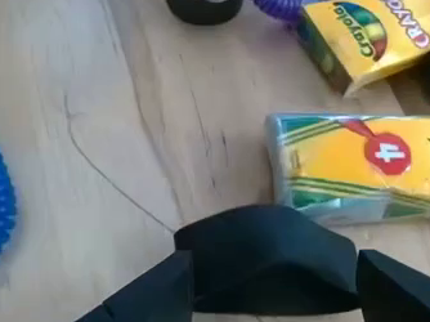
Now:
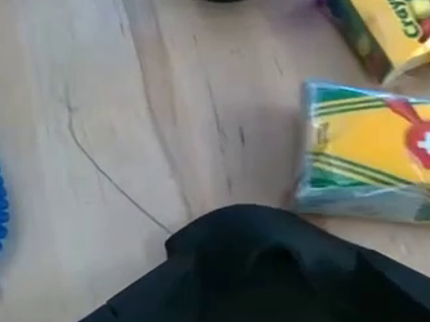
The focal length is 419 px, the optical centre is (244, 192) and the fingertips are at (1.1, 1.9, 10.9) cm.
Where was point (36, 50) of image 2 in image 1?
[38, 67]
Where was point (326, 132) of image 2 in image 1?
[297, 157]
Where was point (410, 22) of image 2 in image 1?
[365, 44]
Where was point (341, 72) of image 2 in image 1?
[309, 87]
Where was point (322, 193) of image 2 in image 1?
[305, 211]
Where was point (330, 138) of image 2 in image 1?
[302, 163]
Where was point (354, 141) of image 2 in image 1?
[322, 161]
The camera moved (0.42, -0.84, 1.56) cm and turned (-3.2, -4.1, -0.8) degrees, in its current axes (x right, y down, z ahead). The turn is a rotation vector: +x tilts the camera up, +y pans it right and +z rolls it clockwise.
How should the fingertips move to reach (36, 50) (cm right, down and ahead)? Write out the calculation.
Same point in image 1: (38, 67)
Lens distortion: small
Corrected for the turn = (38, 67) rotated by (3.2, 4.1, 0.8) degrees = (73, 43)
Disparity in x = 73 - 36 = 37 px
Pixels from centre = 73 - 244 = -171 px
Depth = (focal length * move right - pixels from centre * move ahead) / disparity = (419 * 0.42 - (-171) * 1.56) / 37 = (175.98 - (-266.76)) / 37 = 442.74 / 37 = 12.0 cm
Right of the camera = (x - centre x) * depth / focal length = (36 - 244) * 12.0 / 419 = -6.0 cm
Down from the camera = (y - centre y) * depth / focal length = (50 - 192) * 12.0 / 419 = -4.1 cm
From the fingertips = (right, down, depth) - fingertips = (-6.0, -4.1, 12.0) - (1.1, 1.9, 10.9) = (-7.1, -6.0, 1.1) cm
Between the fingers? no
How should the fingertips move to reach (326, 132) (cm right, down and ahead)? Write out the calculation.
Same point in image 1: (297, 157)
Lens distortion: small
Corrected for the turn = (297, 157) rotated by (3.2, 4.1, 0.8) degrees = (329, 134)
Disparity in x = 329 - 326 = 3 px, too small to triangulate
Estimated depth: about 10.4 cm
Right of the camera = (x - centre x) * depth / focal length = (326 - 244) * 10.4 / 419 = 2.0 cm
Down from the camera = (y - centre y) * depth / focal length = (132 - 192) * 10.4 / 419 = -1.5 cm
From the fingertips = (right, down, depth) - fingertips = (2.0, -1.5, 10.4) - (1.1, 1.9, 10.9) = (0.9, -3.4, -0.5) cm
Between the fingers? no
